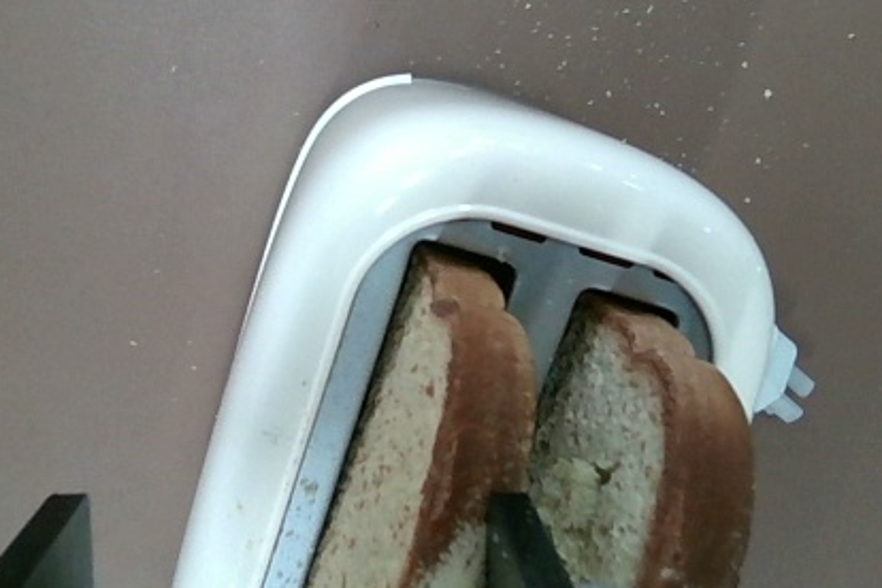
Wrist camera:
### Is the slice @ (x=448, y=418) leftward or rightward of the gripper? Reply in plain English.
Compared with the jaws, the slice @ (x=448, y=418) is off to the right.

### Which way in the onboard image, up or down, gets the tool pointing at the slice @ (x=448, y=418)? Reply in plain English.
To point right at the slice @ (x=448, y=418), the image-frame shift for the gripper is up.

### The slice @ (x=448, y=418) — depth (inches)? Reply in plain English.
The camera is separated from the slice @ (x=448, y=418) by 5.6 inches.

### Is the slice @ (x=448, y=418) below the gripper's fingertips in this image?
No.

